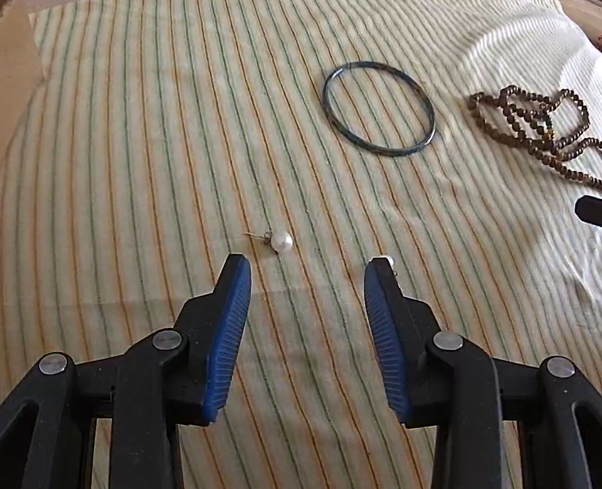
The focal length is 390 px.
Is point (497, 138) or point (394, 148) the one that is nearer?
point (394, 148)

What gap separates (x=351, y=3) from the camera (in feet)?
0.796

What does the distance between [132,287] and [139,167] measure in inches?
2.16

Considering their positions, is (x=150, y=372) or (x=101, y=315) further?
(x=101, y=315)

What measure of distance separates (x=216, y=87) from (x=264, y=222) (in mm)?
81

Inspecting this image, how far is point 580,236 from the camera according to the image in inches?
8.28

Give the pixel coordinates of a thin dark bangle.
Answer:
[379,106]

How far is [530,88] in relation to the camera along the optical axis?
0.254 m

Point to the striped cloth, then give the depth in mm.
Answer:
(179, 88), 181 mm

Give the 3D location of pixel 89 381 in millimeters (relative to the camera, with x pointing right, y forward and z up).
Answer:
(-44, 70, -31)

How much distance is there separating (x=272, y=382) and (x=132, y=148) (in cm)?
11.9

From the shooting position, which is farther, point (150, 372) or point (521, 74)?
point (521, 74)

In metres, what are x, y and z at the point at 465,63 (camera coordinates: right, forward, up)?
(0.121, 0.239, 0.126)

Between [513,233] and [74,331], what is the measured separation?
0.220 metres

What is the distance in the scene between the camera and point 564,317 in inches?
7.22

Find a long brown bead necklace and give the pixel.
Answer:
(542, 135)

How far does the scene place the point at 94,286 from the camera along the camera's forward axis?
0.138 metres

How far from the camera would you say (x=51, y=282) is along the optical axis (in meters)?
0.134

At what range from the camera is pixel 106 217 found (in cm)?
14.9

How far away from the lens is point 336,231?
0.172m
